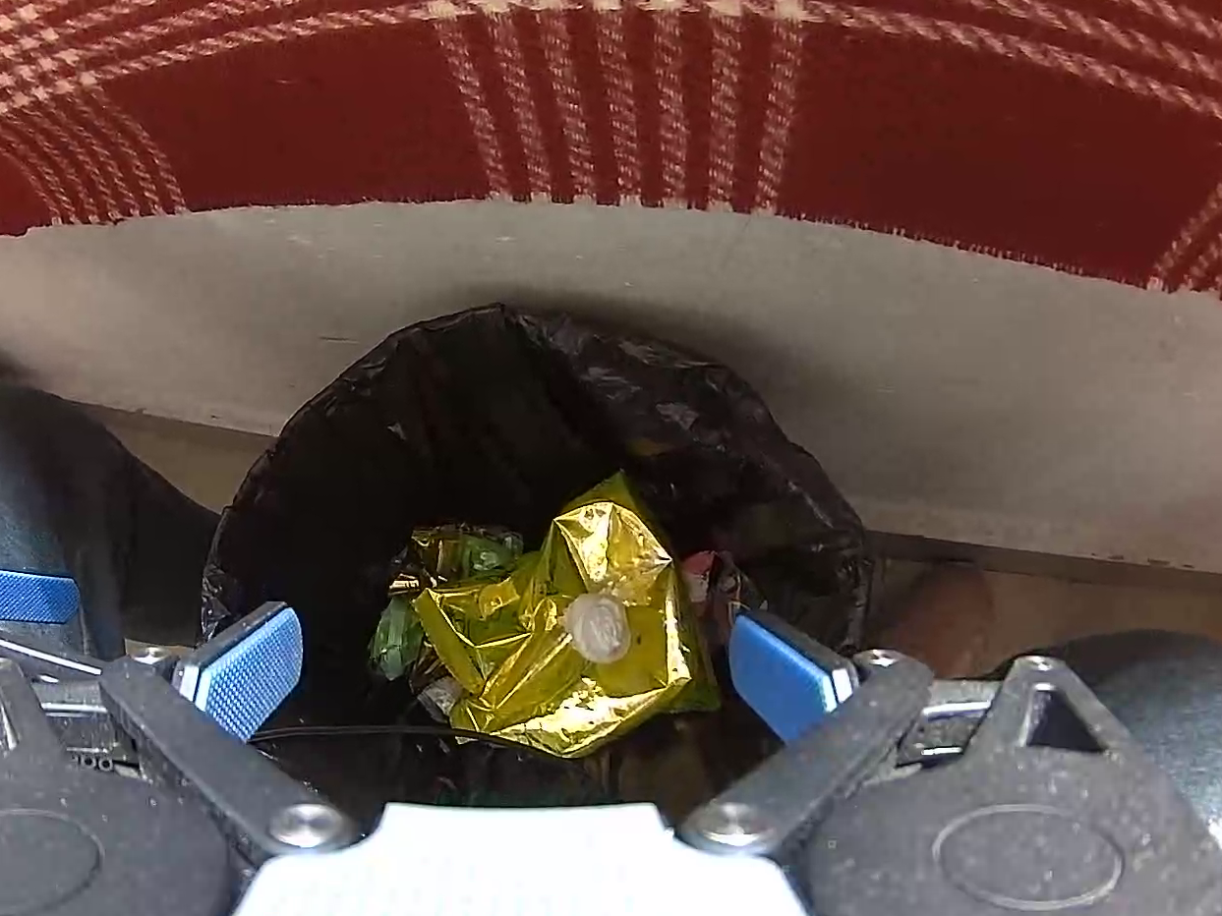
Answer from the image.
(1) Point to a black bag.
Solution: (780, 448)
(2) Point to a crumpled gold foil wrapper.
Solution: (531, 648)
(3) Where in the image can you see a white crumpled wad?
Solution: (603, 624)
